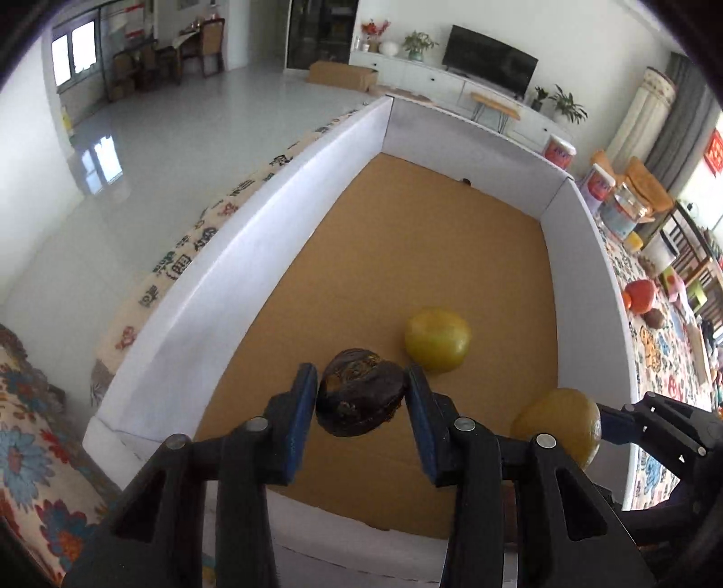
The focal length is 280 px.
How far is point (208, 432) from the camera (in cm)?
16.1
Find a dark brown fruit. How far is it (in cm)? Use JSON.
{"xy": [360, 398], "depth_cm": 10.3}
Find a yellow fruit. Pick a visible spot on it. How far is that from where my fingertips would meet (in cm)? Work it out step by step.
Where the fingertips would meet: pixel (357, 372), depth ≈ 13.1 cm
Yellow fruit: pixel (437, 339), depth ≈ 18.9 cm
Forward = object depth − fingertip depth = 18.9 − 13.1 = 5.8 cm
Right of the fingertips ≈ 5.6 cm
Down from the fingertips ≈ -0.6 cm
Total distance = √(forward² + right² + down²) = √(5.8² + 5.6² + (-0.6)²) = 8.1 cm
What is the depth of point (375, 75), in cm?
208.4
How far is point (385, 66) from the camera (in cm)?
204.2
